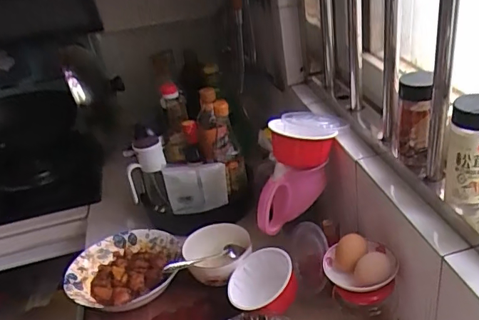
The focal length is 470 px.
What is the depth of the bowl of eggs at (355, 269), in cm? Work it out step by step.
Edge pixels: (322, 269), (398, 269)
Actual size ≈ 10.5 cm
Size in the image = 398 - 322 = 76 px
Distance = focal length × actual size / size in the image = 470 × 10.5 / 76 = 64.9 cm
